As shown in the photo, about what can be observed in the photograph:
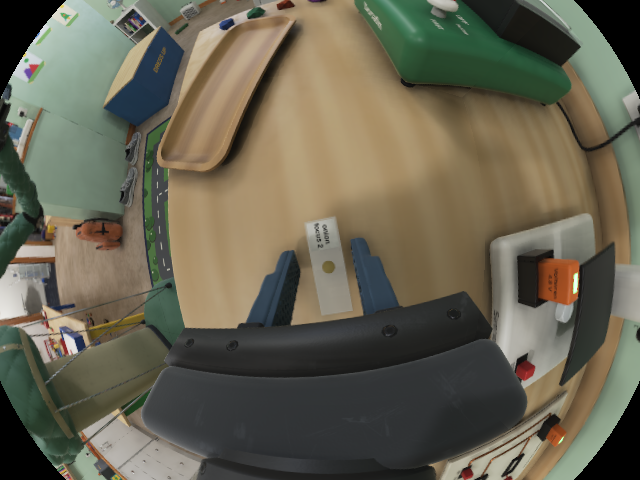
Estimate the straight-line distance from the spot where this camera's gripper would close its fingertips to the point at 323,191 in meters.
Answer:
0.052

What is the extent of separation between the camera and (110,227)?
988mm

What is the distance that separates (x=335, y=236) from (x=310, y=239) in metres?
0.019

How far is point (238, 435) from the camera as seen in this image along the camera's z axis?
0.102 feet

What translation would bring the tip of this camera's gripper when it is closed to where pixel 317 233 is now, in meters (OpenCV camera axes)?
(-0.005, -0.017, 0.010)

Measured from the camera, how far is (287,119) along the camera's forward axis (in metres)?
0.170

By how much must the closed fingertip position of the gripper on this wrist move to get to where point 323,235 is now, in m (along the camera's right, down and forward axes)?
(-0.001, -0.015, 0.010)

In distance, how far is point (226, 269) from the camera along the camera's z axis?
17.3 centimetres

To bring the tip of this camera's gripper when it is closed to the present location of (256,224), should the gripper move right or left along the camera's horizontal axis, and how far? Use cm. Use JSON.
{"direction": "left", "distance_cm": 5.6}

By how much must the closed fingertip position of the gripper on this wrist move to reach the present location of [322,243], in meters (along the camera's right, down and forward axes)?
(-0.001, -0.009, 0.009)

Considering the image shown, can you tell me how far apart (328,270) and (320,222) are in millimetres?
37

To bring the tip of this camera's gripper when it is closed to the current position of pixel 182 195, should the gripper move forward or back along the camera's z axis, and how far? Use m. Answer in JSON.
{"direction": "forward", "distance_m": 0.031}

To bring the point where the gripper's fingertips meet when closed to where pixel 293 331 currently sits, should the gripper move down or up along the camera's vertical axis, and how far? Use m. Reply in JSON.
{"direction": "down", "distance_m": 0.017}

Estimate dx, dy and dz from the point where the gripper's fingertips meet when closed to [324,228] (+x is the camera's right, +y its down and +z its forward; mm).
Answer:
(0, -21, 10)

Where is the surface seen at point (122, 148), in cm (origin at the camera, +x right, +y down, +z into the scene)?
(-163.1, -75.6, 107.2)

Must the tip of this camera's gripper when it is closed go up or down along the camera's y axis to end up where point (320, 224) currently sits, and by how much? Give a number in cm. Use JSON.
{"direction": "up", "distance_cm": 2.4}

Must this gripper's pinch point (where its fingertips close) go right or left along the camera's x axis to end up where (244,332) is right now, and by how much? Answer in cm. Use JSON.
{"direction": "left", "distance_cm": 3.0}

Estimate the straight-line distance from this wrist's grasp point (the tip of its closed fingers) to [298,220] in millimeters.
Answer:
37

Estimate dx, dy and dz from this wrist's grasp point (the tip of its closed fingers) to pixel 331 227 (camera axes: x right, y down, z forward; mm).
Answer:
(6, -21, 9)

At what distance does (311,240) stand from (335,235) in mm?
19
